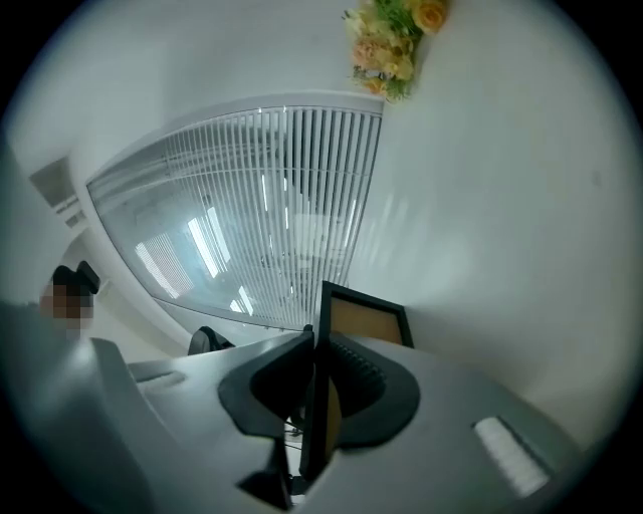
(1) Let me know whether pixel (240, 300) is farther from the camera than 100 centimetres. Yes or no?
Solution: no
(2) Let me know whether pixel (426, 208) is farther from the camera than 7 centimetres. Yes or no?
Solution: yes
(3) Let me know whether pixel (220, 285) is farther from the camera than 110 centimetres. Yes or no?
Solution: no
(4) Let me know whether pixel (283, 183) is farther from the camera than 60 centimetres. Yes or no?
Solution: no
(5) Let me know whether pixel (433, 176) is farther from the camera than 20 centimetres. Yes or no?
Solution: no
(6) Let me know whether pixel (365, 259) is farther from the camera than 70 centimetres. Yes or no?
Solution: no
